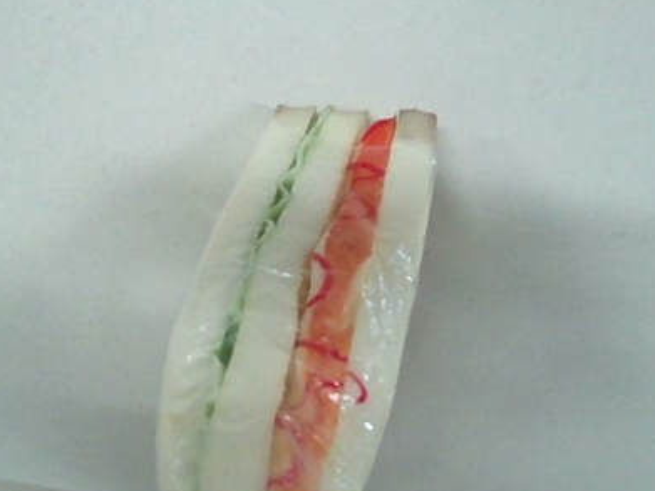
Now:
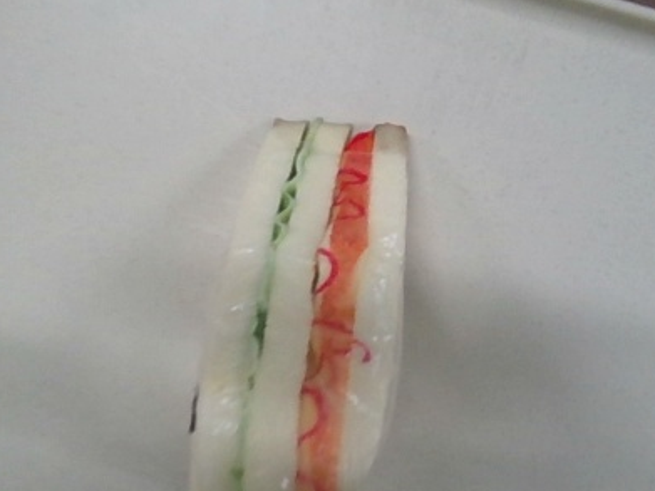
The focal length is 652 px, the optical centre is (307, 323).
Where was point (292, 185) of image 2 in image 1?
moved
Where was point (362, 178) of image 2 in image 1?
moved
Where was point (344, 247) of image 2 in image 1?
moved
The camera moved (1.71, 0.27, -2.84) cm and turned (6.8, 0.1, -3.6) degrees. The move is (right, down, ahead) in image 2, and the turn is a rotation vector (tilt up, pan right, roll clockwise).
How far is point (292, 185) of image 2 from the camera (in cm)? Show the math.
Match in image 1: it moved, so can't triangulate
Estimated depth ~ 19.9 cm
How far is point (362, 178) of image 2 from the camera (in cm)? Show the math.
Match in image 1: it moved, so can't triangulate
Estimated depth ~ 20.0 cm
